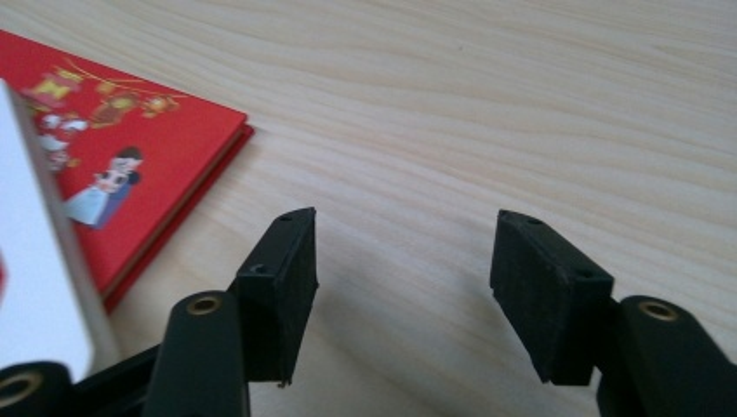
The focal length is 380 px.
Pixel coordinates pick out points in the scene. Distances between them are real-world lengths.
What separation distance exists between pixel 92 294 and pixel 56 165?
55 mm

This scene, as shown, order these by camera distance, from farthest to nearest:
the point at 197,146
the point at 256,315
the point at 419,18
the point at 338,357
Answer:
the point at 419,18 → the point at 197,146 → the point at 338,357 → the point at 256,315

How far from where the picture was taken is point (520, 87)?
0.516ft

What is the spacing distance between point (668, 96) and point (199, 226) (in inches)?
7.42

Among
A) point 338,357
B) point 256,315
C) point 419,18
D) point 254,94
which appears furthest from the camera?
point 419,18

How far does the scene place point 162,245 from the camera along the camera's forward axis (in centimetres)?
12.1

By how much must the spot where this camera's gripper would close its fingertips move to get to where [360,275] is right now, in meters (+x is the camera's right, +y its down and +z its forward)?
(-0.011, 0.014, 0.003)

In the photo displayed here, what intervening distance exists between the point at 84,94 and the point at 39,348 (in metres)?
0.100

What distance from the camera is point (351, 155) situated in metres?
0.140

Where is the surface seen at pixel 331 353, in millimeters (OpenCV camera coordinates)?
(-10, 40, 104)

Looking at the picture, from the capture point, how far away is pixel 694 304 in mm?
109

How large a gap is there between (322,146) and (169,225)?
2.32 inches

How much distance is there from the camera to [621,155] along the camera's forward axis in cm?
13.8

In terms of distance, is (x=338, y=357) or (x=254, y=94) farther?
(x=254, y=94)

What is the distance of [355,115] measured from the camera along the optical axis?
0.493ft

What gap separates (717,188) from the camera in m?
0.130

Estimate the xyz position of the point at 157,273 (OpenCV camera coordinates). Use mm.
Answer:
(-65, 20, 117)

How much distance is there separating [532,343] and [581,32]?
0.536 feet

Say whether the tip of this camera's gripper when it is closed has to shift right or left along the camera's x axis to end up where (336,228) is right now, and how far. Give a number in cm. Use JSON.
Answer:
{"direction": "left", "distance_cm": 1.9}

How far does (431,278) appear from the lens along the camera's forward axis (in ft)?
0.376

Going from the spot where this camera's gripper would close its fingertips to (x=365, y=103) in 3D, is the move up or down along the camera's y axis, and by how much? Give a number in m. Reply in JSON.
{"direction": "up", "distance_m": 0.049}

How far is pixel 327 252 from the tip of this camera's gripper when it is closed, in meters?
0.024

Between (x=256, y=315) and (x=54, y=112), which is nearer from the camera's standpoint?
(x=256, y=315)

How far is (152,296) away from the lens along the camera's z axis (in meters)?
0.113

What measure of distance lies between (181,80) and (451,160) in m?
0.120

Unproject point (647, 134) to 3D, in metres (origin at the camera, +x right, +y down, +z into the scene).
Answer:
(0.107, -0.028, 0.143)

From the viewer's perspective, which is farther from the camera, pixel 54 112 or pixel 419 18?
pixel 419 18
